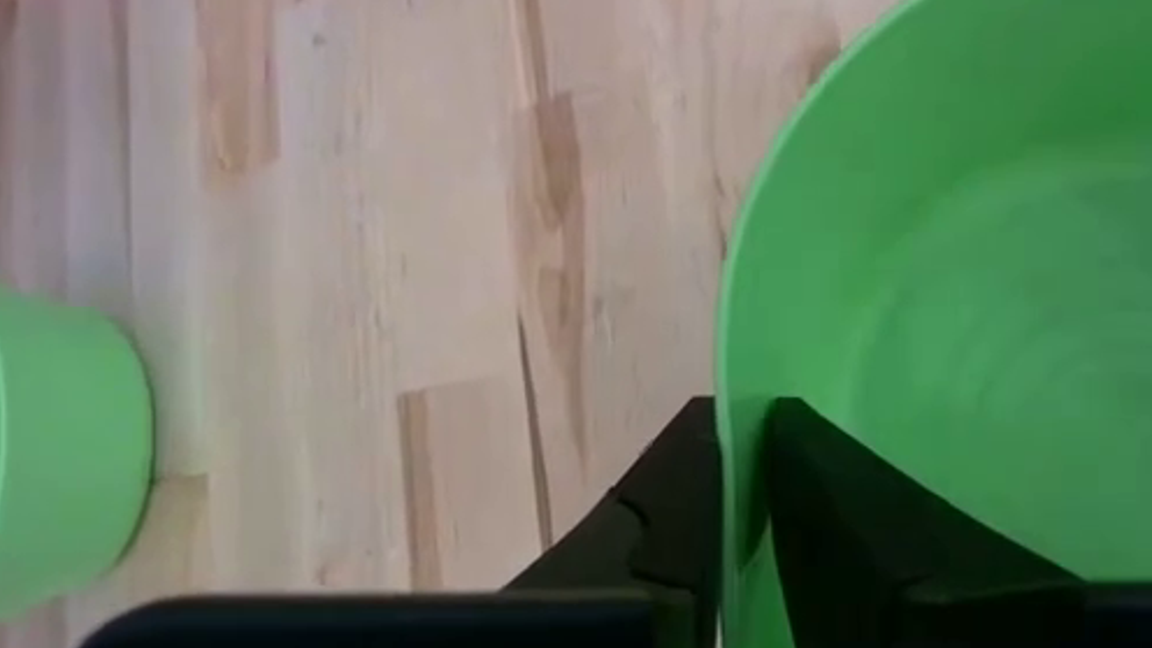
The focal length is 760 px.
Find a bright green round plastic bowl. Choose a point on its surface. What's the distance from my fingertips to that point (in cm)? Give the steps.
Where the fingertips would meet: pixel (759, 441), depth ≈ 10.9 cm
Bright green round plastic bowl: pixel (47, 386), depth ≈ 22.0 cm
Ahead = object depth − fingertip depth = 22.0 − 10.9 = 11.1 cm
Right of the fingertips ≈ -19.7 cm
Down from the fingertips ≈ 0.3 cm
Distance = √(ahead² + right² + down²) = √(11.1² + (-19.7)² + 0.3²) = 22.6 cm
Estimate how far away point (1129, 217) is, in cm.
12.2
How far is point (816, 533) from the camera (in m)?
0.080
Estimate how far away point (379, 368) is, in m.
0.204
